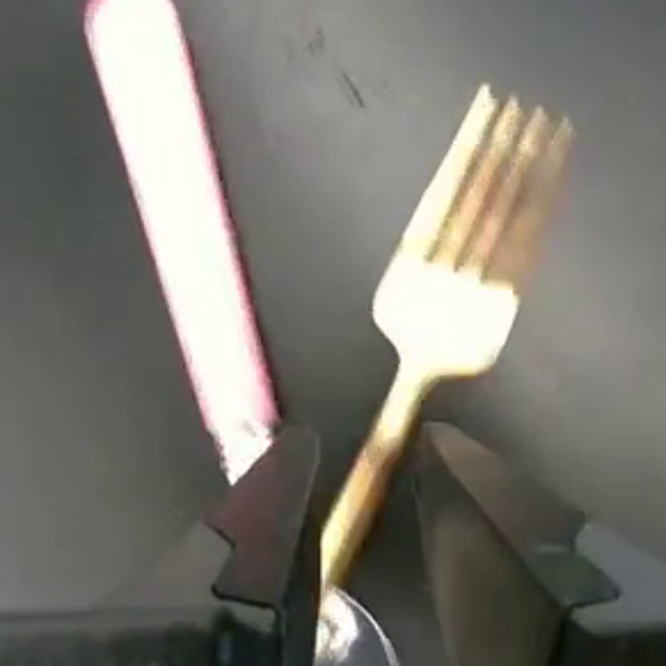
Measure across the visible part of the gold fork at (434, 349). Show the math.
Actual size ≈ 2.3 cm
Edges: (377, 322), (482, 372)
Size in the image = √((482 − 377)² + (372 − 322)²) = 116 px
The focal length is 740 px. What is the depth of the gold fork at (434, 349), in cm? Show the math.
Distance = focal length × actual size ÷ size in the image = 740 × 2.3 ÷ 116 = 14.7 cm
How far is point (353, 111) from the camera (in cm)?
15.5
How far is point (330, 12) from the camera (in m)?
0.158
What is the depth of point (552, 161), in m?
0.149
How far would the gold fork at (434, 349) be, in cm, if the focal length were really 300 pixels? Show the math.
Distance = focal length × actual size ÷ size in the image = 300 × 2.3 ÷ 116 = 5.9 cm
